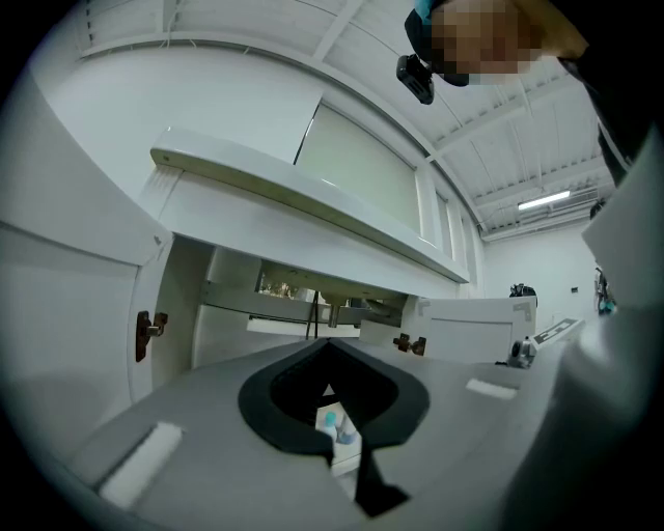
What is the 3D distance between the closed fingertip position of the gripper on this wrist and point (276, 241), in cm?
16.1

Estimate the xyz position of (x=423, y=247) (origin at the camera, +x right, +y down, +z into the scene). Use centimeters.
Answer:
(23.9, -3.8, 35.2)

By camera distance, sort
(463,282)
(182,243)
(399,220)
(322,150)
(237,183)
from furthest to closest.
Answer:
(399,220)
(322,150)
(463,282)
(182,243)
(237,183)

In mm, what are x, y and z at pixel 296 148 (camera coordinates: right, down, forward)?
(-189, -687, 813)

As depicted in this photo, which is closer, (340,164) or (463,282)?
(463,282)

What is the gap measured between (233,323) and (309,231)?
0.543m

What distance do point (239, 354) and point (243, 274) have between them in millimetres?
335

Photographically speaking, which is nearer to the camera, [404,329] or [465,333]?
[465,333]

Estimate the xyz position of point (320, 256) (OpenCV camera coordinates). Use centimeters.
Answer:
(-1.2, -0.9, 25.2)

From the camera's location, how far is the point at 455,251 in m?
2.170

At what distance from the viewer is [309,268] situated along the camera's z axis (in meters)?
0.240

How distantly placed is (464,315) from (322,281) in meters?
0.337

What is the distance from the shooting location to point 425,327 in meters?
0.349

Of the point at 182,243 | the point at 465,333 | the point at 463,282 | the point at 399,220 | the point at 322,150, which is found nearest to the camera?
the point at 182,243

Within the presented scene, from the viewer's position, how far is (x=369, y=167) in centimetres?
139.3

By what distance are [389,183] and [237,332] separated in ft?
5.988

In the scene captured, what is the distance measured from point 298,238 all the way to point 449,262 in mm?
485

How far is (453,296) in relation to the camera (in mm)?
522

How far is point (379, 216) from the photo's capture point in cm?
28.1

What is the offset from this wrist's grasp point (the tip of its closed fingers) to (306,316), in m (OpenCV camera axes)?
(-0.100, 0.185, 0.550)

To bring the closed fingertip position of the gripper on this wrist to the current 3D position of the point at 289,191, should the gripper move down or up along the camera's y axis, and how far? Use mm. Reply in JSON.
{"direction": "up", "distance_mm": 153}

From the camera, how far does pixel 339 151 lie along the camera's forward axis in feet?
3.994

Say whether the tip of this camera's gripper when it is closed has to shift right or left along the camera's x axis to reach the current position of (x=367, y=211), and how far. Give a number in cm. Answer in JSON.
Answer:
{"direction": "right", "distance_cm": 6.4}

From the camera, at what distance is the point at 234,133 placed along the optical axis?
63.8cm

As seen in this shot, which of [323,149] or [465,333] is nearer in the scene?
[465,333]

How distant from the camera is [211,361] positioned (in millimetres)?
477

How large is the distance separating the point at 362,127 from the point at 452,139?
1.321m
